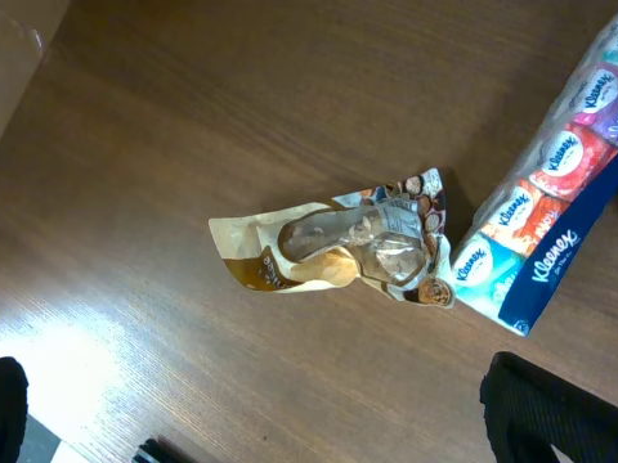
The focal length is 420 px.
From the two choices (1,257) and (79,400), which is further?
(1,257)

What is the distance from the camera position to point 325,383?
402 millimetres

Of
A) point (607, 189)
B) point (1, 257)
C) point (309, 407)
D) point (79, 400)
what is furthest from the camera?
point (1, 257)

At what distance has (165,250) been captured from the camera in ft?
1.462

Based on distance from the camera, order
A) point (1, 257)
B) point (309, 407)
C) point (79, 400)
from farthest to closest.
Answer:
1. point (1, 257)
2. point (79, 400)
3. point (309, 407)

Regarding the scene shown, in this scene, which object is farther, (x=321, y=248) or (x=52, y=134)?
(x=52, y=134)

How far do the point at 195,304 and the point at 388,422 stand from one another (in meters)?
0.221

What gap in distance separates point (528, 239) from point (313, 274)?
170 mm

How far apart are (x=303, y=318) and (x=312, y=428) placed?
10.5 cm

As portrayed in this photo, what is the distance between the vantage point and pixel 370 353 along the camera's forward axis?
1.312 ft

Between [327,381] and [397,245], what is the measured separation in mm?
150

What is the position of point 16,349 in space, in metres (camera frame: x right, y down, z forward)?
(-0.344, 0.139, 0.460)

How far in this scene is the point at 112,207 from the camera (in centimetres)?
46.3

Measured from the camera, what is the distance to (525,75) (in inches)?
16.14

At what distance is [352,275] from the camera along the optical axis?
0.356 m

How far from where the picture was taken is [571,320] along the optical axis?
37.8cm

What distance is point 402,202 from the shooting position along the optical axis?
1.306ft

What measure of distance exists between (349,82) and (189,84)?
18.0 centimetres

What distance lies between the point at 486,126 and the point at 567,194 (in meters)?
0.108

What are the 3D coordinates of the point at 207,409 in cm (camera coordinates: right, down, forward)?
(-10.3, 18.2, 41.7)

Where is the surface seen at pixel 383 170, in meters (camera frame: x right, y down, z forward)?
(0.072, -0.060, 0.420)

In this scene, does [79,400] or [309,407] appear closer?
[309,407]

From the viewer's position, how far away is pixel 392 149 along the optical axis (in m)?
0.421
